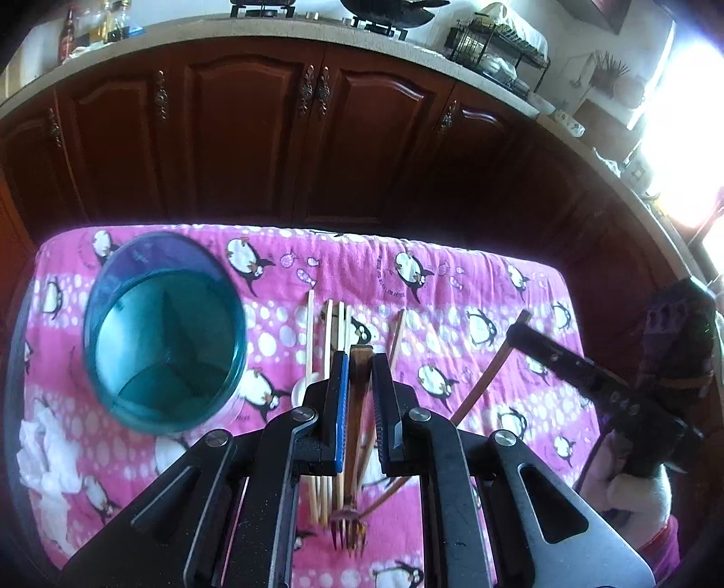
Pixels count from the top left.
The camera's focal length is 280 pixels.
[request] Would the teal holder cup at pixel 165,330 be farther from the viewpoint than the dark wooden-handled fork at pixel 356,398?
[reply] Yes
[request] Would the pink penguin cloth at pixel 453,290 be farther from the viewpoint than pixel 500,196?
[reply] No
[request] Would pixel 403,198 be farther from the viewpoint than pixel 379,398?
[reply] Yes
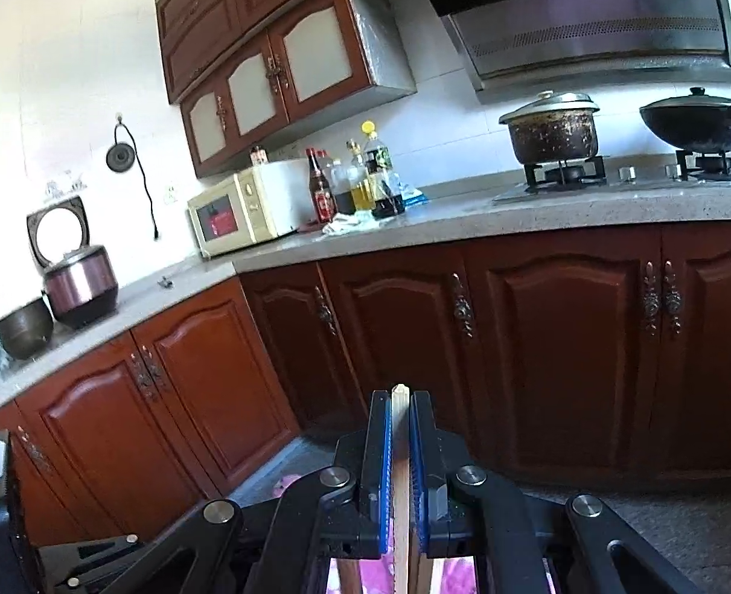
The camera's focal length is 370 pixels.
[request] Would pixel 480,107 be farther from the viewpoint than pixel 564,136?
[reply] Yes
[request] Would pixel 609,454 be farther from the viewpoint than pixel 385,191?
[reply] No
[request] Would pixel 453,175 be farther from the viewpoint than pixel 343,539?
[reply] Yes
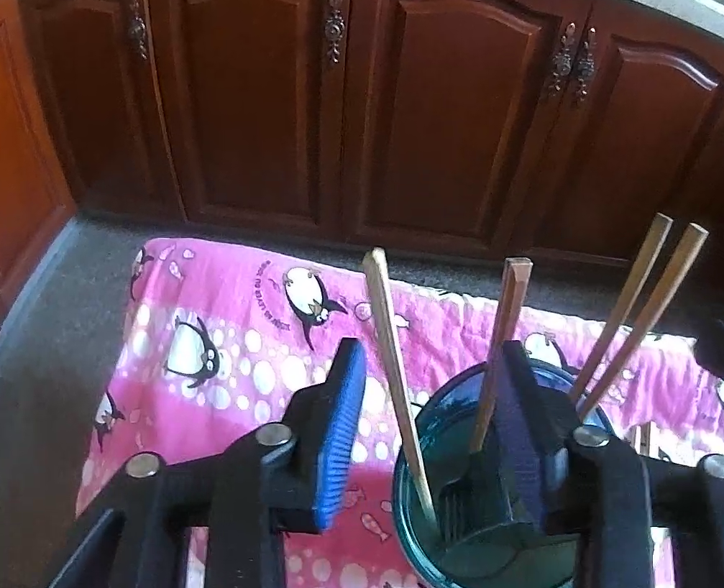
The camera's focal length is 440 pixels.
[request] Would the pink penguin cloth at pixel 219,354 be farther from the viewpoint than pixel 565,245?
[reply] No
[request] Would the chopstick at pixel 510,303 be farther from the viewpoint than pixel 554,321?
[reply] No
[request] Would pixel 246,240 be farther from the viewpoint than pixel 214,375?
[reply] Yes
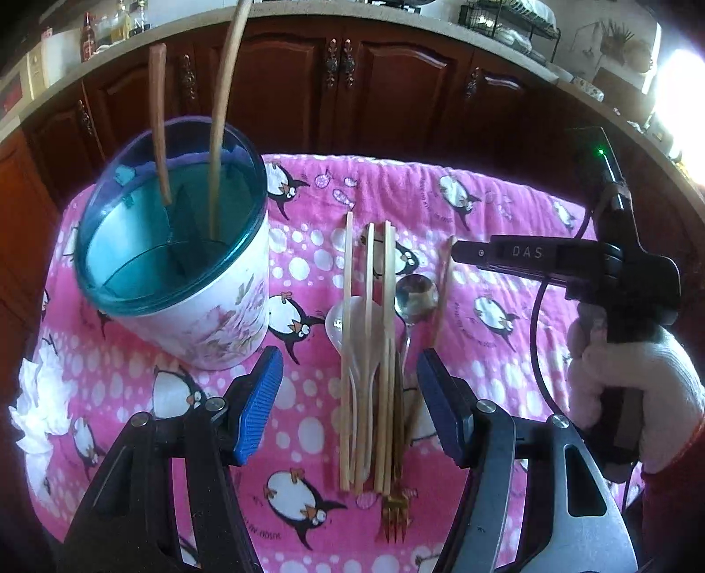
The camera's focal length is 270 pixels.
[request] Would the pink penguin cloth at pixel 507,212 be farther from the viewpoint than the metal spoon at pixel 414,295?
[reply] Yes
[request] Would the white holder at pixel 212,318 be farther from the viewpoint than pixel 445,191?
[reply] No
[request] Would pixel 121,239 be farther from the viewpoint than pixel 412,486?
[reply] No
